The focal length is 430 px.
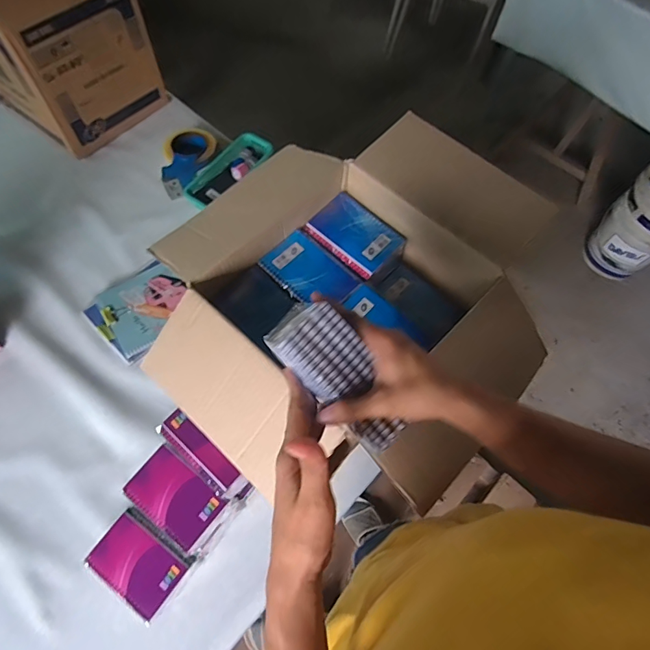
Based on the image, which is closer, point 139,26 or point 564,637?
point 564,637

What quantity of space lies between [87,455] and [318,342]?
0.609m

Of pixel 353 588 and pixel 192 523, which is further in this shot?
pixel 192 523

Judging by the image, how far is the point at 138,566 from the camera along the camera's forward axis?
63.1 cm

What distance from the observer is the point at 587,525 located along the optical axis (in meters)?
0.212

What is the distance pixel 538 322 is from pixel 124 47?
192.0 cm

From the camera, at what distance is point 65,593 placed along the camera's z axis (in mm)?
668

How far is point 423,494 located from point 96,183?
997 mm

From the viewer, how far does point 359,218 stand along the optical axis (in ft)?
2.250

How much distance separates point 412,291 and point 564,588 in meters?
0.542

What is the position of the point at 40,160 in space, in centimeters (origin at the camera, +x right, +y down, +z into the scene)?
(-69.3, -40.0, 104.5)

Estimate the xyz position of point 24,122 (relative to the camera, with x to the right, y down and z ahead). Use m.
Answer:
(-0.769, -0.518, 1.097)

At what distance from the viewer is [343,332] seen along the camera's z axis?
0.355m

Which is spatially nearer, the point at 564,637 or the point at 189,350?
the point at 564,637

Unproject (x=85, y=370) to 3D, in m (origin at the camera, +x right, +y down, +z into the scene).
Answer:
(-0.454, 0.087, 0.815)

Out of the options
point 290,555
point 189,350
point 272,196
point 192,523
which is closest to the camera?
point 290,555

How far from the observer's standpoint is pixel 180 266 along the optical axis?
0.582 m

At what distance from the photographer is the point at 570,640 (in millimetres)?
174

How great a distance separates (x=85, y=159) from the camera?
1.051 meters

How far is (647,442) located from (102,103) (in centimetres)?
235.3

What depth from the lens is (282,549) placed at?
0.300 metres

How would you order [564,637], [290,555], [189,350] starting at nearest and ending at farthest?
[564,637]
[290,555]
[189,350]

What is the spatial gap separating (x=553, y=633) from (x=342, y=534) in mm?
1318
